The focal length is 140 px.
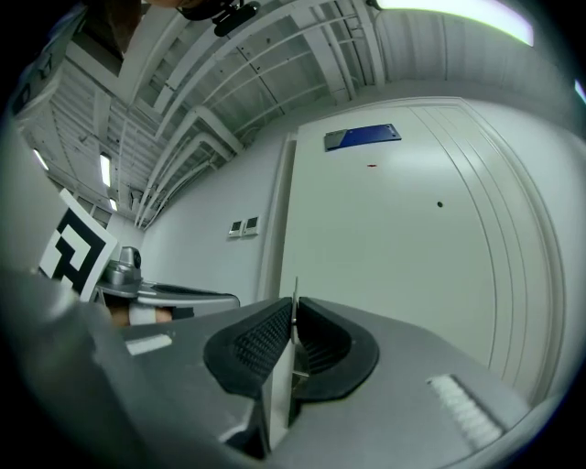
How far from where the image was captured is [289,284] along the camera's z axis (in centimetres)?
34.2

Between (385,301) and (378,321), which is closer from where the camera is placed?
(378,321)

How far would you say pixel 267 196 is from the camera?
604mm

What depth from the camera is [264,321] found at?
70 mm

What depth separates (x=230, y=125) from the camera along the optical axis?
1.032 m

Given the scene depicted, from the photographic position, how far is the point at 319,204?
393mm

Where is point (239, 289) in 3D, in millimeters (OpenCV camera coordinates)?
(-225, 226, 496)

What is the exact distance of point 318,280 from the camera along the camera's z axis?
31.9cm

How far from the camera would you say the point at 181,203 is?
53.65 inches

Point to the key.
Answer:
(294,308)

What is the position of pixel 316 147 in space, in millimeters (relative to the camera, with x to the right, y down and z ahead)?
(76, -331, 490)

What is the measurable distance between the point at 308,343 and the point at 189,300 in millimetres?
96

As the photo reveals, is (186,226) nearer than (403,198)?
No

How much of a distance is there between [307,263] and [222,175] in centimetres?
105.8

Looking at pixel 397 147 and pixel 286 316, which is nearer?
pixel 286 316

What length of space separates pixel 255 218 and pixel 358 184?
1.386 ft

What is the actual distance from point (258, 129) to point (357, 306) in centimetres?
137.3

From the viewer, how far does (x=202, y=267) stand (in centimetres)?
67.2
